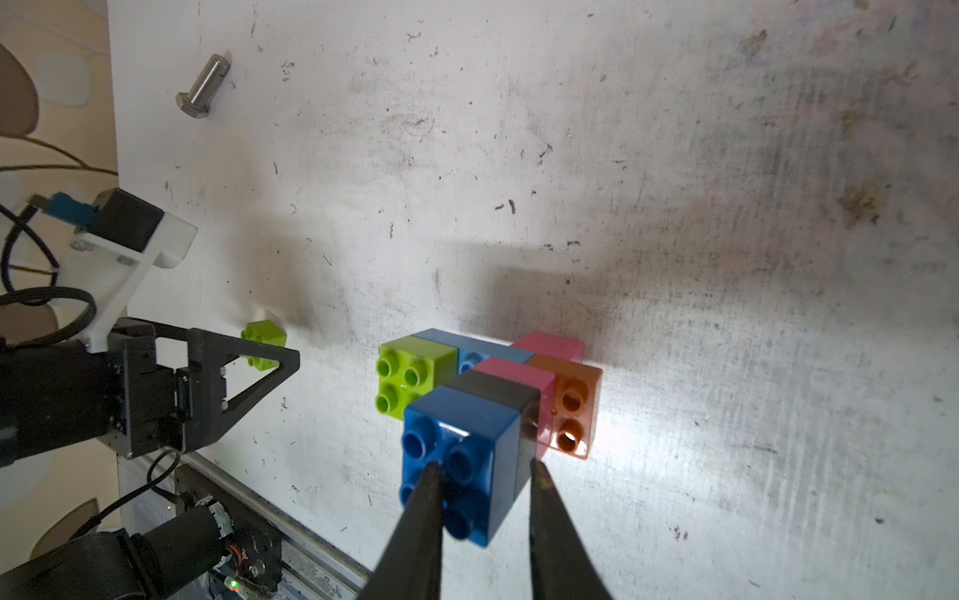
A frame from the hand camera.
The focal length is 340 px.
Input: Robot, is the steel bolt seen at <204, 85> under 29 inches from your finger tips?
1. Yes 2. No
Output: 1. Yes
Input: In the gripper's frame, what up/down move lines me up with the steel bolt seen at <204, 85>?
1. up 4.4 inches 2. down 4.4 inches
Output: 1. up 4.4 inches
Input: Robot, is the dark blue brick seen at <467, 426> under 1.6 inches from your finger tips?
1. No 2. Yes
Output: 2. Yes
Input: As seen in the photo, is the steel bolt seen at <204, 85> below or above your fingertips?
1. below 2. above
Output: 2. above
